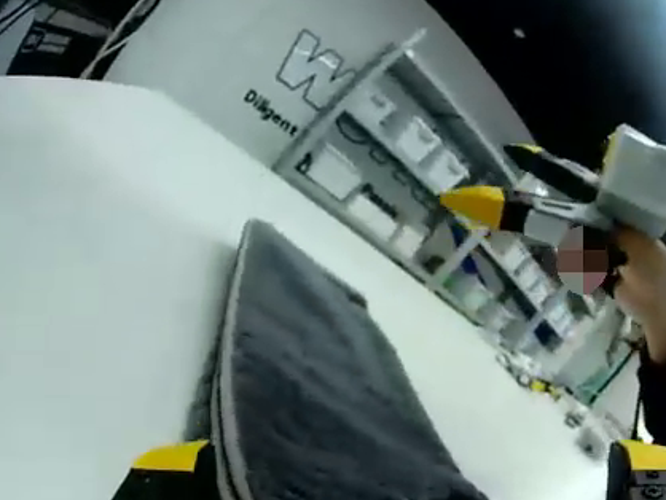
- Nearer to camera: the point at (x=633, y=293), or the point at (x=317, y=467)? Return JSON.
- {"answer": "point at (x=317, y=467)"}
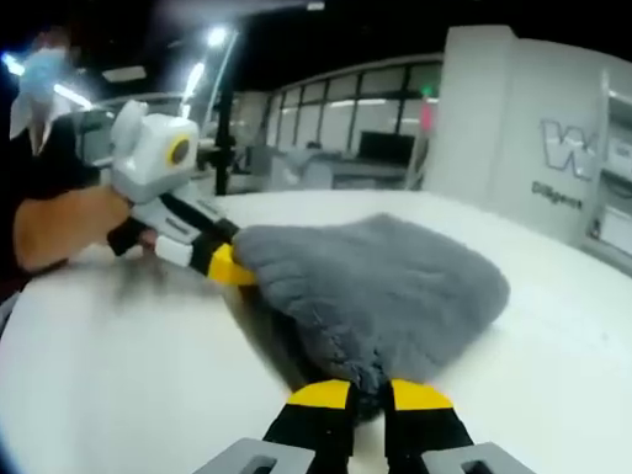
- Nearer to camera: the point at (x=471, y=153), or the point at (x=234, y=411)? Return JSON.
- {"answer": "point at (x=234, y=411)"}
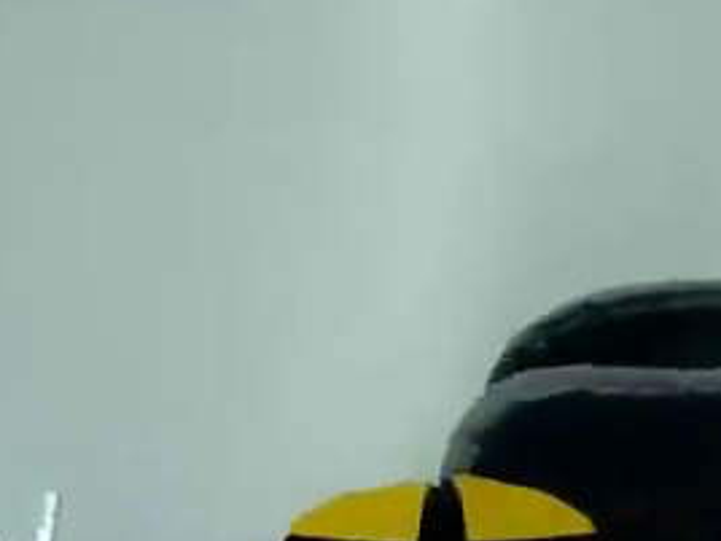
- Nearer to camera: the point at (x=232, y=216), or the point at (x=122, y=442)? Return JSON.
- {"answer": "point at (x=122, y=442)"}
